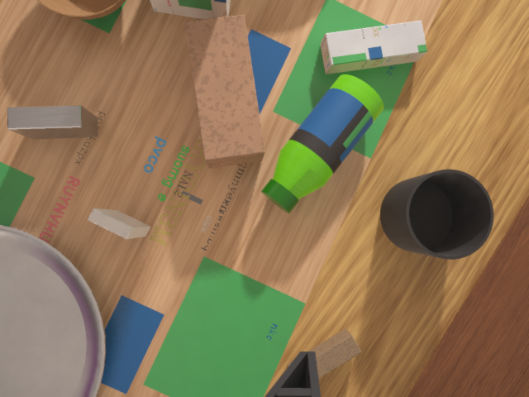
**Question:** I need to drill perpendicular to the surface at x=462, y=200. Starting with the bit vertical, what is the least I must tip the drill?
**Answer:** 89 deg

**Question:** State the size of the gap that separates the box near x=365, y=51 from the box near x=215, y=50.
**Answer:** 3 inches

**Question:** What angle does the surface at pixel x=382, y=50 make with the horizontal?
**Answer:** 0 deg

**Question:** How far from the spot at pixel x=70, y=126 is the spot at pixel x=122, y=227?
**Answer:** 4 inches

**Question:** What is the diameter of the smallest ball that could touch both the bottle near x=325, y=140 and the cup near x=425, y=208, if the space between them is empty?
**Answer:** 2 inches

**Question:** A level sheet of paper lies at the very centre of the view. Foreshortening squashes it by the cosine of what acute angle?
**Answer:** 5 deg

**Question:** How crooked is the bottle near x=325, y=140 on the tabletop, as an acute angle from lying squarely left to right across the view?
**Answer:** 52 deg

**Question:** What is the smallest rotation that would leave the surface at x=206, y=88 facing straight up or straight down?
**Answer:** 0 deg

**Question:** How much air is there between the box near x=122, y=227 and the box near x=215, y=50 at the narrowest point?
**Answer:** 3 inches

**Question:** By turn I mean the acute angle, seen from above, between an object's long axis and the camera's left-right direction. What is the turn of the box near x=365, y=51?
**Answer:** 9 deg

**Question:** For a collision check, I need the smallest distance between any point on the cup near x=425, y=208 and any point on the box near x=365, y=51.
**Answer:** 4 inches

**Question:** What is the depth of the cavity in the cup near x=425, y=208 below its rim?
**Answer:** 2 inches

